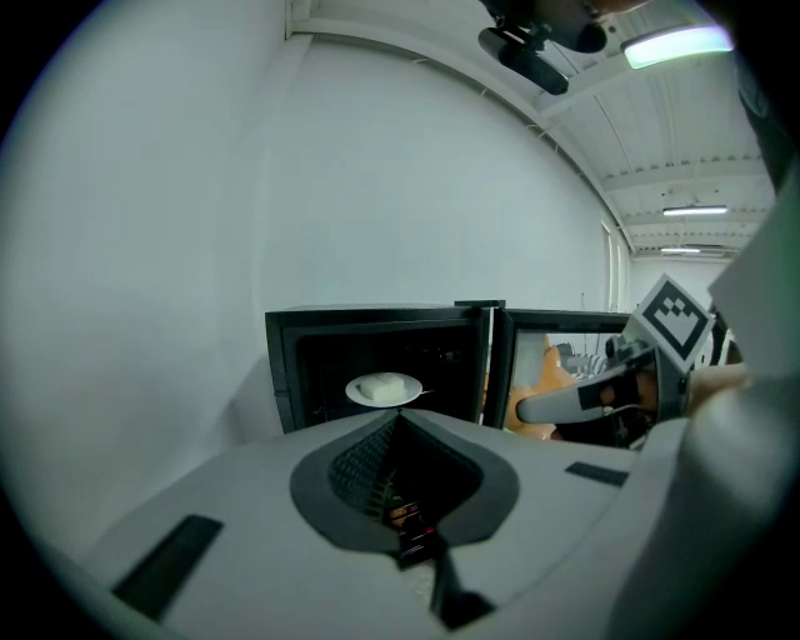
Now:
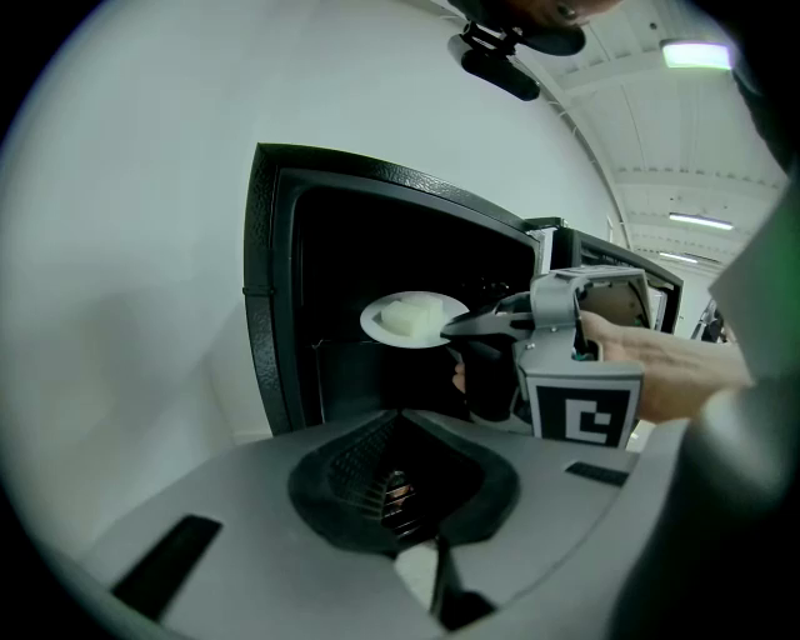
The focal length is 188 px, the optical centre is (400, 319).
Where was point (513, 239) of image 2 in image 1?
[458, 326]
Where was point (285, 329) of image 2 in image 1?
[300, 411]
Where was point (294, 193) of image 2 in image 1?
[294, 340]
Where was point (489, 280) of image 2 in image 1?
[444, 350]
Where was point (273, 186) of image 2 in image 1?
[281, 338]
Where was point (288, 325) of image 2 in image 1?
[301, 409]
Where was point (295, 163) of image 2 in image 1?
[291, 322]
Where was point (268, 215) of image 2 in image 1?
[282, 355]
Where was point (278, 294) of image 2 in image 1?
[294, 394]
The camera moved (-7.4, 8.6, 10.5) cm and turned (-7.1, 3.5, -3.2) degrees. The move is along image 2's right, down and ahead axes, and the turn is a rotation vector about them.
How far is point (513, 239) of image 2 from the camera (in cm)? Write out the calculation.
In image 1: (458, 326)
Lens distortion: too large to triangulate
Depth ~ 22.0 cm
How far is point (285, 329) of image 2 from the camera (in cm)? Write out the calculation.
In image 1: (300, 411)
Lens distortion: too large to triangulate
Depth ~ 13.7 cm
